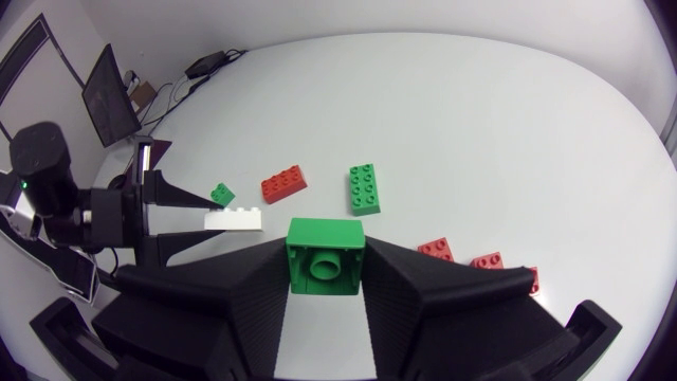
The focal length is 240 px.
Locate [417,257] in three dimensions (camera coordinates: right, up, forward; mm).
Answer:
(27, -25, 68)

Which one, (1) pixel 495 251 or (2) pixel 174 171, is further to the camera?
(2) pixel 174 171

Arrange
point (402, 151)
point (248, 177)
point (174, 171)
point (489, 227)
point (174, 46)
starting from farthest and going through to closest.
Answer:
1. point (174, 46)
2. point (174, 171)
3. point (248, 177)
4. point (402, 151)
5. point (489, 227)

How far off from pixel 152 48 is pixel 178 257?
5.259 feet

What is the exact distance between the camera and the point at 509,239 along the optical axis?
209 millimetres

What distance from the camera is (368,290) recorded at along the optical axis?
89 mm

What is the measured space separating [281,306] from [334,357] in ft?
0.575

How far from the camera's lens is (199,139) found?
0.553 metres

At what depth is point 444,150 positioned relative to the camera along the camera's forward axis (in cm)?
30.7

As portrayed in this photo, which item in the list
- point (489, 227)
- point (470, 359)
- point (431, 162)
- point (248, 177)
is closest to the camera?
point (470, 359)

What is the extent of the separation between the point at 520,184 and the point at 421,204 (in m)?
0.142

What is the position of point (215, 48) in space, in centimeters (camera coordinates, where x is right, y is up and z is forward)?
(-55.9, 63.8, 96.0)

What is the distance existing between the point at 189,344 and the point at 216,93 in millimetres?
831

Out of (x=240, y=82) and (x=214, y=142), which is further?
(x=240, y=82)

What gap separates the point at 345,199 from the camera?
31.2 centimetres

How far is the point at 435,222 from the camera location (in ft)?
0.835

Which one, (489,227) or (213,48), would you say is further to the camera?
(213,48)

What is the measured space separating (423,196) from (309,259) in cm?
21.2

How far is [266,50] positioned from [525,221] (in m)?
0.949

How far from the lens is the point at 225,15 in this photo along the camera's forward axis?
769 mm

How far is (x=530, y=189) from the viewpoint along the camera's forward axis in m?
0.228

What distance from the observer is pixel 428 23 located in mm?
533

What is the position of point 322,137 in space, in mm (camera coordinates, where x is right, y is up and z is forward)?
(-12, 69, 399)
